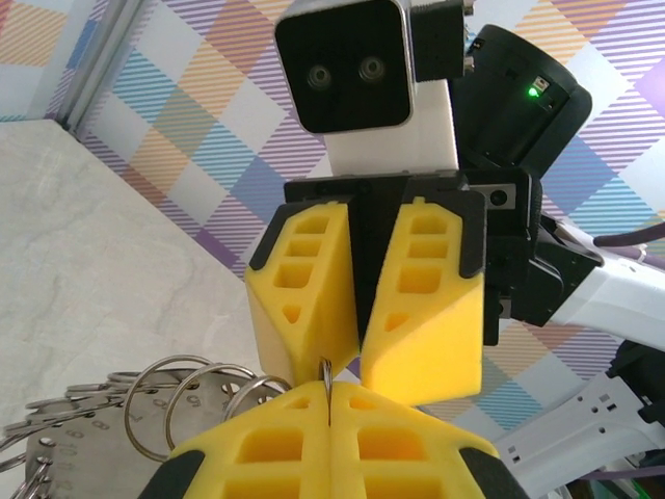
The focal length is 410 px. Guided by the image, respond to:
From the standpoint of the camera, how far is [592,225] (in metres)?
0.64

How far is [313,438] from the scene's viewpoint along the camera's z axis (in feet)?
0.22

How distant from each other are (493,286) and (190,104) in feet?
2.15

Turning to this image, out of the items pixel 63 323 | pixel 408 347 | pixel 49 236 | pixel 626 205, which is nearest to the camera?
pixel 408 347

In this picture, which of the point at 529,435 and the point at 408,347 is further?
the point at 529,435

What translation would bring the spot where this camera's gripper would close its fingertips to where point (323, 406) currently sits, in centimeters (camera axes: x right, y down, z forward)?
(-0.1, -0.6, -1.5)

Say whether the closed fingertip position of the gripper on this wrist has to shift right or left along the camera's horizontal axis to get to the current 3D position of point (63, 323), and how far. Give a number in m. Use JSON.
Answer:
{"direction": "left", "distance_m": 0.279}

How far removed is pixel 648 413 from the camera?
36.4 centimetres

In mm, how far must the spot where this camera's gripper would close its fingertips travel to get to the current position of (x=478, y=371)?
39

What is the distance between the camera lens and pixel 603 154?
0.60 m

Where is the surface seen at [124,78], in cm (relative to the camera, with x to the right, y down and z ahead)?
(-34.5, -29.4, 68.9)

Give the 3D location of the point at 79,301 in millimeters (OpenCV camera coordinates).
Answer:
(-280, 58, 458)

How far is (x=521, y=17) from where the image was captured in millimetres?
559

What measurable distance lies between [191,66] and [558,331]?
0.77 meters

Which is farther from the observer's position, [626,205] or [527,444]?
[626,205]

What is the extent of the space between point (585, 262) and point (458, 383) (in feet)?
0.63

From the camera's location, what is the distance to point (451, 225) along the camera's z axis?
0.388ft

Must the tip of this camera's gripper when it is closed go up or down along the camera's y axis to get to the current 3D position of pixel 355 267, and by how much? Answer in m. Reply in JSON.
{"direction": "up", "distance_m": 0.029}

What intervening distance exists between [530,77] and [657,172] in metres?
0.57

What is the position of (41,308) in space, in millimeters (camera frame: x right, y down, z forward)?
(-299, 60, 423)

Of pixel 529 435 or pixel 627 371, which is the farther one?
pixel 529 435

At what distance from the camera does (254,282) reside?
11.6cm

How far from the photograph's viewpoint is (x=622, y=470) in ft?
1.28

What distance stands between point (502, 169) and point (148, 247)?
0.55 m

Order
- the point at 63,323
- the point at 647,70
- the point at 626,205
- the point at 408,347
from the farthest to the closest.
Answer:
the point at 626,205
the point at 647,70
the point at 63,323
the point at 408,347

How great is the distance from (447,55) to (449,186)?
4.2 cm

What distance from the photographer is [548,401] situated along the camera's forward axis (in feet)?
2.49
